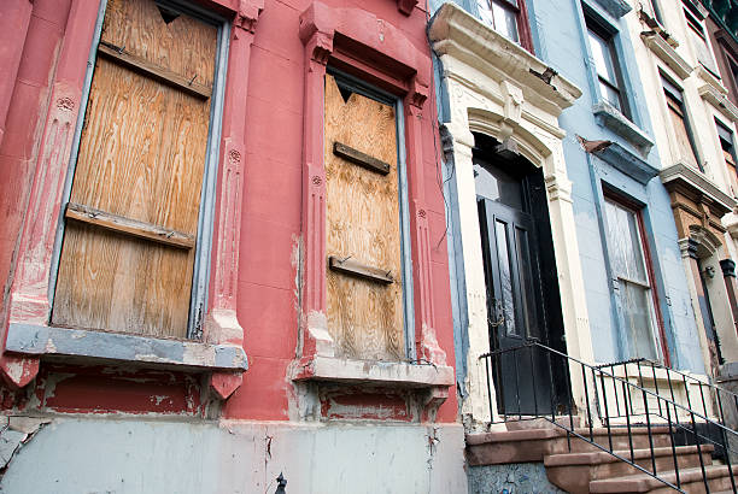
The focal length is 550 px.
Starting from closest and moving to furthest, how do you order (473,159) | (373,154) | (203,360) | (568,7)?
(203,360)
(373,154)
(473,159)
(568,7)

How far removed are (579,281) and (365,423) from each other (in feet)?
11.4

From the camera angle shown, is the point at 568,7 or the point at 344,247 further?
the point at 568,7

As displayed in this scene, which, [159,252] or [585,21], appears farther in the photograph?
[585,21]

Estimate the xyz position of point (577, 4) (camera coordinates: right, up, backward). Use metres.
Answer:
(3.31, 3.86, -8.81)

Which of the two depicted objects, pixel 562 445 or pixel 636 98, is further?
pixel 636 98

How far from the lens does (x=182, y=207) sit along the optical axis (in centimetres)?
376

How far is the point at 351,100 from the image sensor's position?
5125 mm

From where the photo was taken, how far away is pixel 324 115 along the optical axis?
480cm

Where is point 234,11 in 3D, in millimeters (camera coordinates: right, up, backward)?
(-1034, 1813, -4262)

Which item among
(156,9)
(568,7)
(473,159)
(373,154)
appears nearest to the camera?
(156,9)

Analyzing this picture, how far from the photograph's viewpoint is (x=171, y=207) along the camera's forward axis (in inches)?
146

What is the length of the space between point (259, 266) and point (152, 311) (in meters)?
0.77

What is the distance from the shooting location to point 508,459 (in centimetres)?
436

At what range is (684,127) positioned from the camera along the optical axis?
36.4 ft

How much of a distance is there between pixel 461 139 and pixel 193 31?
2.77 m

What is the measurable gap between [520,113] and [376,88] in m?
2.08

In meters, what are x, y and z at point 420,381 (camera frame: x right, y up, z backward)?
(0.39, -1.02, -4.22)

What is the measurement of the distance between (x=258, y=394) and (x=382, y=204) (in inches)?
82.3

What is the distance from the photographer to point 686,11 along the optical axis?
43.5 ft

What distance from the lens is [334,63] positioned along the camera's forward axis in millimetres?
4988

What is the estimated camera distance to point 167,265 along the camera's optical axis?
3.58m

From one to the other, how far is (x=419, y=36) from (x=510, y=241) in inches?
97.5
